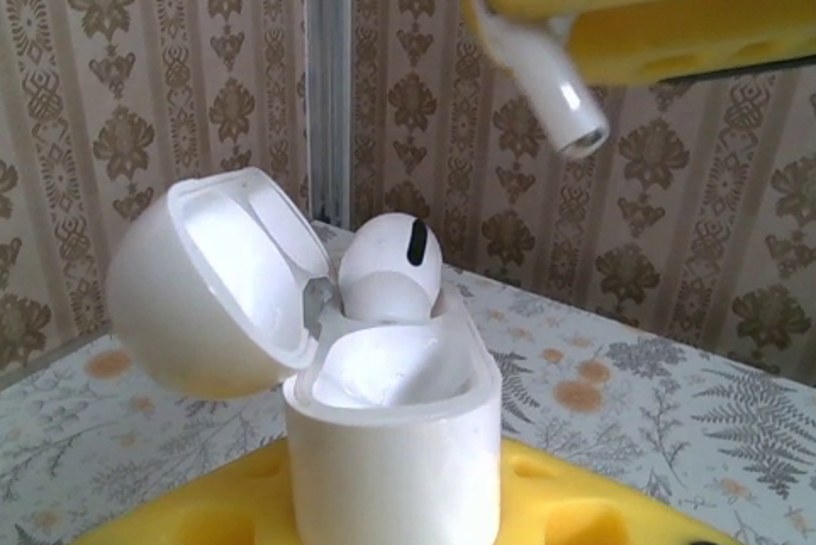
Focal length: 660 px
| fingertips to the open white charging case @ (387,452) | 4.0 cm |
